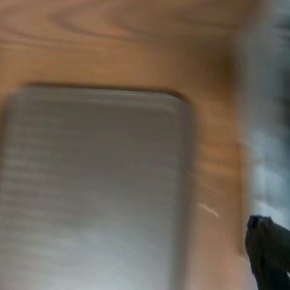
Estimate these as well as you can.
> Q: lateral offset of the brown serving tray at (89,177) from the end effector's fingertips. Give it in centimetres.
left 3.3cm
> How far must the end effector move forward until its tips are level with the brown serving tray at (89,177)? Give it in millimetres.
around 255mm
